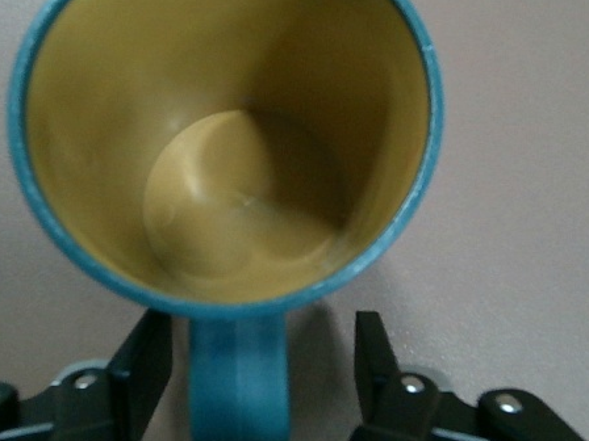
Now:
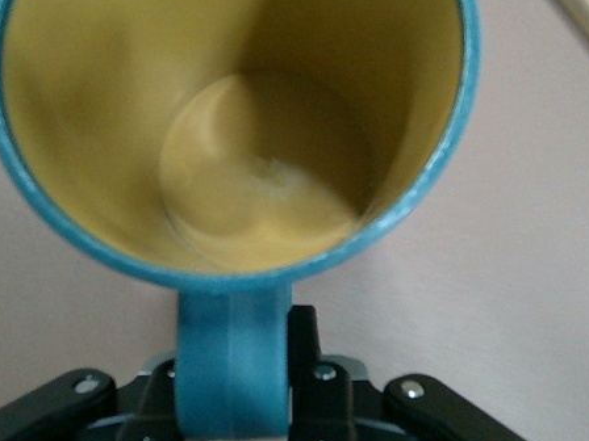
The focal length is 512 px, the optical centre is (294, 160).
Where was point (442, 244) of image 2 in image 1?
[538, 282]
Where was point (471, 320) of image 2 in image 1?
[582, 371]
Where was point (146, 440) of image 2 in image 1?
on the gripper
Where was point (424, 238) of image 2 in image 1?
[517, 276]
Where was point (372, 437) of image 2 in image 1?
on the gripper
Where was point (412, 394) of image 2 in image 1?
on the gripper
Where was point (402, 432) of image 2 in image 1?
on the gripper
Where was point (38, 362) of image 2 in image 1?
out of view
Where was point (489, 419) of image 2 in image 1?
on the gripper
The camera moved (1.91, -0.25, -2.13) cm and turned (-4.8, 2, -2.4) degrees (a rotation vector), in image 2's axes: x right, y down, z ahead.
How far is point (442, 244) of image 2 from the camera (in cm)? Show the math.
In image 1: (538, 282)
Lens distortion: small
Corrected for the turn = (538, 282) rotated by (4.8, -2, 2.4) degrees = (508, 245)
Shift in x = 508 − 442 = 66 px
Pixels from centre = 508 − 294 = 214 px
Depth = (focal length × move right − pixels from centre × move ahead) ÷ shift = (512 × 1.91 − 214 × (-2.13)) ÷ 66 = (977.92 − (-455.82)) ÷ 66 = 1433.74 ÷ 66 = 21.7 cm
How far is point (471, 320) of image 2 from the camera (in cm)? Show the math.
In image 1: (582, 371)
Lens distortion: small
Corrected for the turn = (582, 371) rotated by (4.8, -2, 2.4) degrees = (543, 330)
Shift in x = 543 − 471 = 72 px
Pixels from centre = 543 − 294 = 249 px
Depth = (focal length × move right − pixels from centre × move ahead) ÷ shift = (512 × 1.91 − 249 × (-2.13)) ÷ 72 = (977.92 − (-530.37)) ÷ 72 = 1508.29 ÷ 72 = 20.9 cm
